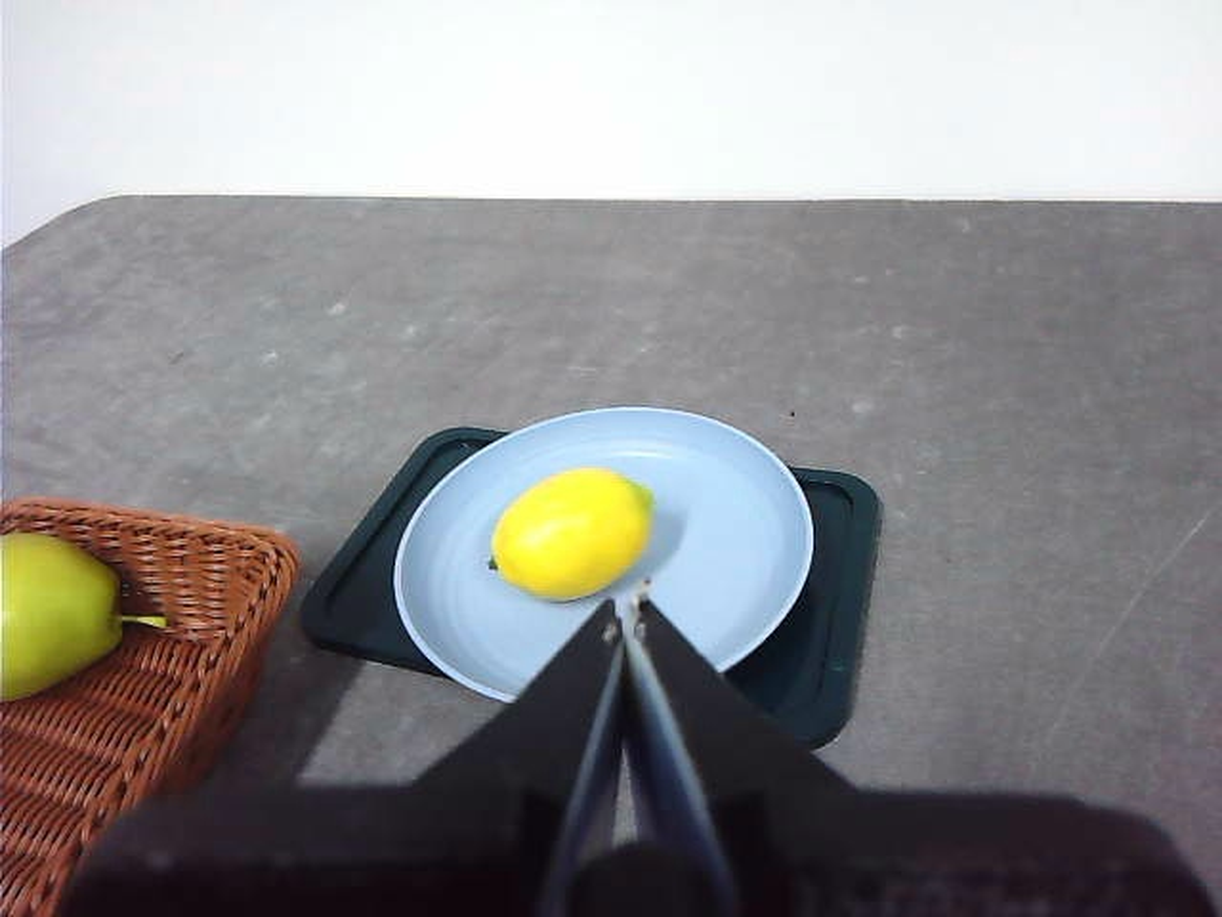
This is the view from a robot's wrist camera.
Question: Sorting the image centre and the black tray at pixel column 799, row 677 by x ascending, which comes first, the centre or the object?
Answer: The centre

Question: When the black tray at pixel column 799, row 677 is dragged toward the photo's centre, which side of it trails, left or right?
Answer: Right

